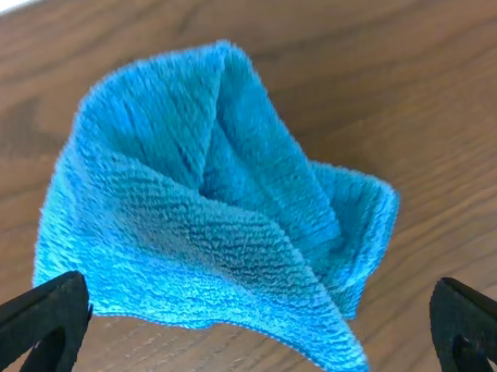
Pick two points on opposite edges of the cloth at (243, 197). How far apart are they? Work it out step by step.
Real span ≈ 15.0 cm
Edges: (61, 154), (391, 233)
Span in the image = √((391 − 61)² + (233 − 154)²) = 339 px
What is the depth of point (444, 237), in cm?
19.1
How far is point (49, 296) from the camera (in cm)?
7.9
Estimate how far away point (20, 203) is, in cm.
19.4
